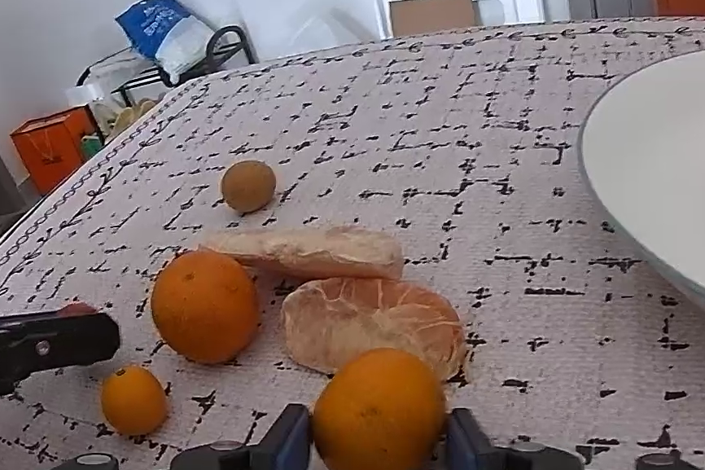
Dragging both straight at the camera, does the small orange fruit located at x=376, y=421 reach it before the little orange located at x=132, y=396? Return JSON.
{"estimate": "yes"}

If a depth cutoff kept only the closer of the little orange located at x=132, y=396 and the dull yellow-brown round fruit located at x=249, y=182, would the little orange located at x=132, y=396 be kept? Return JSON.
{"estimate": "yes"}

For an observer opposite the camera and looking at it, does the small orange fruit located at x=376, y=421 appear to the left of the little orange located at x=132, y=396? Return JSON.
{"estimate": "yes"}

After a pan to centre the little orange located at x=132, y=396 that stops halfway, on which side of centre does the little orange located at x=132, y=396 remain, left or right? Return JSON.
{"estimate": "left"}

If your eyes travel down the frame, which of the dull yellow-brown round fruit located at x=249, y=182 or the little orange located at x=132, y=396 is the final one they meet? Return JSON.
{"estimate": "the little orange"}

A curtain drawn sideways across the camera's view hides the dull yellow-brown round fruit located at x=249, y=182 sooner than the small orange fruit located at x=376, y=421. Was it drawn from the right or left? Return JSON.
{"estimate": "left"}

